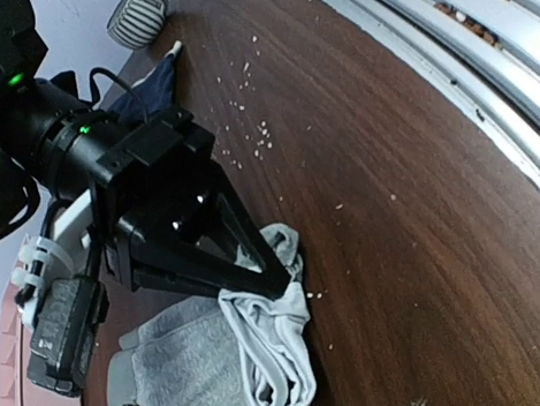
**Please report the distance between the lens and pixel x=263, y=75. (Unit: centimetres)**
31.3 centimetres.

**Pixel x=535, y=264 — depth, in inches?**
5.1 inches.

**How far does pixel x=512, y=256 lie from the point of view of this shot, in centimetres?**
13.8 centimetres.

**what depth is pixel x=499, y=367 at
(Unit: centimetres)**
12.6 centimetres.

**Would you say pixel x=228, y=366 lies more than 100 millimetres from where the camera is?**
Yes.

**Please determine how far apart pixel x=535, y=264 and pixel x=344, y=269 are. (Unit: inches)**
3.8 inches.

